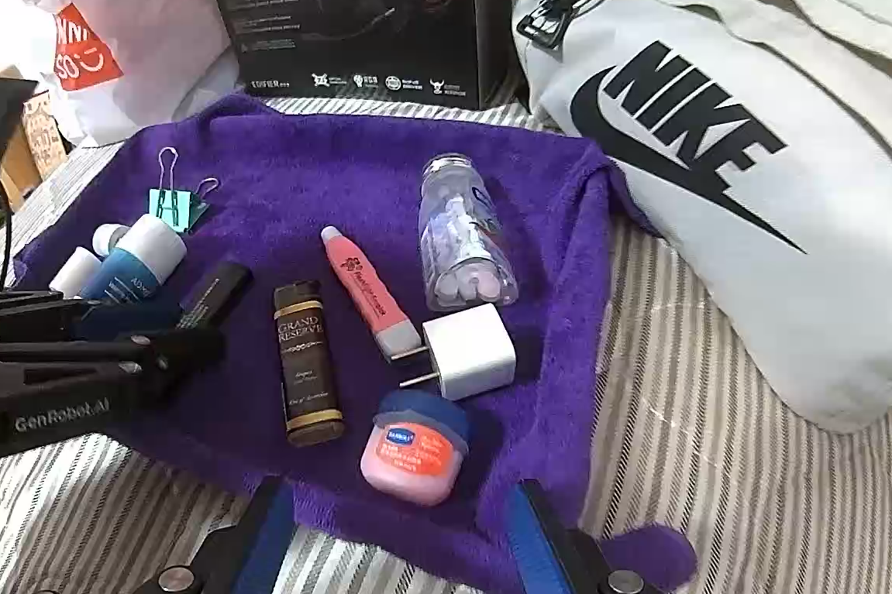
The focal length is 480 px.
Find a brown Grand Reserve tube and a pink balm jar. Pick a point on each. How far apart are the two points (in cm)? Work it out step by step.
Brown Grand Reserve tube: at (311, 403), depth ≈ 18.2 cm
Pink balm jar: at (415, 453), depth ≈ 15.8 cm
Gap across the image ≈ 4.2 cm
Depth gap = 18.2 − 15.8 = 2.4 cm
Distance = √(gap across the image² + depth gap²) = √(4.2² + 2.4²) = 4.8 cm
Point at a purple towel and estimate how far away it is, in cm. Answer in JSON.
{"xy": [294, 176], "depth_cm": 27.4}
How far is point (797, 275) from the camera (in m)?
0.13
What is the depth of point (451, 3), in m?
0.24
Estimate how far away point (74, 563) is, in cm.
17.1
